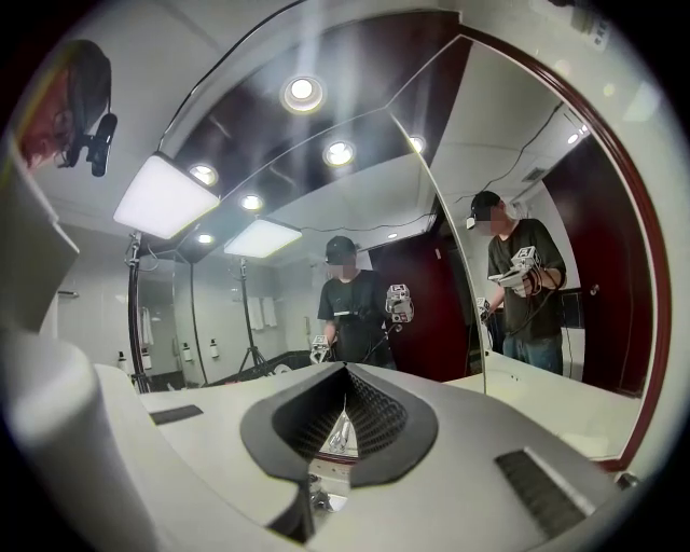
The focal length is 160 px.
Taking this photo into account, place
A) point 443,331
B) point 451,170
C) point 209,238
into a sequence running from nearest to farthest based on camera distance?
point 451,170, point 209,238, point 443,331

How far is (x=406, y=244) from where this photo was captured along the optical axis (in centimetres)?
161.4

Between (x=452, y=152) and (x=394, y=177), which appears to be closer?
(x=452, y=152)

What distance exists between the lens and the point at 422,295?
151.8 centimetres

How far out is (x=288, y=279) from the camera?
2.176 meters

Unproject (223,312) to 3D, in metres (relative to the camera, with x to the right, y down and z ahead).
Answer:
(-1.215, 0.318, 1.369)

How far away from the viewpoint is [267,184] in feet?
2.148

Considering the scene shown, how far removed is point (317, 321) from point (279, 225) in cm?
150.9

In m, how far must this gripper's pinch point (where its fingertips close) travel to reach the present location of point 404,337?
1.633

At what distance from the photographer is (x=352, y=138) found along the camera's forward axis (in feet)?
1.683

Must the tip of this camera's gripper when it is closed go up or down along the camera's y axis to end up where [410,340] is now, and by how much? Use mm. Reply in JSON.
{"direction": "down", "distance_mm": 551}

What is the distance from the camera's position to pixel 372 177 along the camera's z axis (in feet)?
3.250

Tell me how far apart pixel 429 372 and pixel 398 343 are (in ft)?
1.469

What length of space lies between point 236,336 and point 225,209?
128.8cm

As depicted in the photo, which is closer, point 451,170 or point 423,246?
point 451,170

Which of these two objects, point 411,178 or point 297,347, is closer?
point 411,178

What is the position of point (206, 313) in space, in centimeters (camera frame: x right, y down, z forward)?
(-128.7, 30.5, 120.6)

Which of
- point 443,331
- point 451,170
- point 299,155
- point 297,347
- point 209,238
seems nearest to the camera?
point 299,155

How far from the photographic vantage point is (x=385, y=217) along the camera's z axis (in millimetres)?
1540

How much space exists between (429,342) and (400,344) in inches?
11.48

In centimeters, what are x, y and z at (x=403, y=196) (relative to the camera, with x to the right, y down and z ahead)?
(49.3, -71.5, 125.7)

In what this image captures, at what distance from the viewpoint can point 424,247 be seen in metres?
1.553

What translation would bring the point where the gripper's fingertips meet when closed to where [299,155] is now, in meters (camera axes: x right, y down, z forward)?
(-0.184, -0.557, 0.442)

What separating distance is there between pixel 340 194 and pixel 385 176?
34.7cm

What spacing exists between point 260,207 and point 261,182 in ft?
0.616

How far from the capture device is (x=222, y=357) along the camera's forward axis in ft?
4.010

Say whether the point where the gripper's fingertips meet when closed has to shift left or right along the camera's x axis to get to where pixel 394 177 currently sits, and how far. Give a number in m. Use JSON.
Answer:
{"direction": "right", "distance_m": 0.347}
